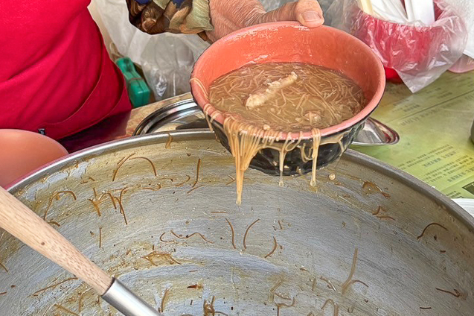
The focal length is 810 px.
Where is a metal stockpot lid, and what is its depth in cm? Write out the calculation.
Location: (197, 121)
Edge pixels: (146, 117), (398, 135)
Size in the image = √((398 - 146)² + (135 - 117)²) = 253 px
Real size ≈ 25.0 cm
Distance = focal length · real size / size in the image = 810 · 25.0 / 253 = 80.0 cm
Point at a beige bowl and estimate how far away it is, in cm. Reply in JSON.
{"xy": [10, 153], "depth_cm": 70.8}
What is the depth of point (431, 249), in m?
0.668
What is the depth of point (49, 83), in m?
0.869
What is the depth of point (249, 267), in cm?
80.5
